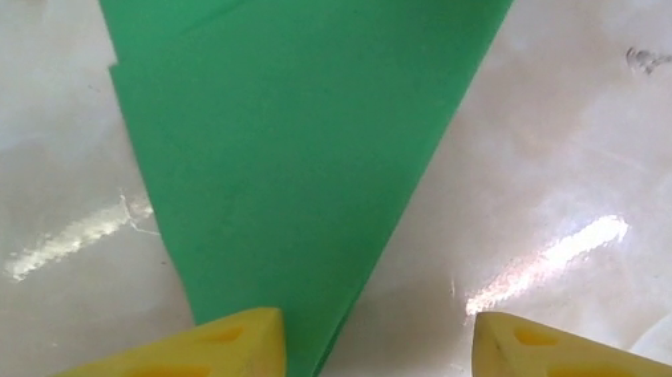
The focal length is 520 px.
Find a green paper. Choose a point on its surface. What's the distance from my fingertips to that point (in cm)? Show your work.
Where the fingertips would meet: pixel (381, 335), depth ≈ 9.4 cm
Green paper: pixel (288, 121), depth ≈ 11.2 cm
Ahead = object depth - fingertip depth = 11.2 - 9.4 = 1.8 cm
Right of the fingertips ≈ -2.0 cm
Down from the fingertips ≈ -3.9 cm
Total distance = √(ahead² + right² + down²) = √(1.8² + (-2.0)² + (-3.9)²) = 4.7 cm
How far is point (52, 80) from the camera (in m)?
0.103
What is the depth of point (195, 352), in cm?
7.4
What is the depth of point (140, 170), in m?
0.107
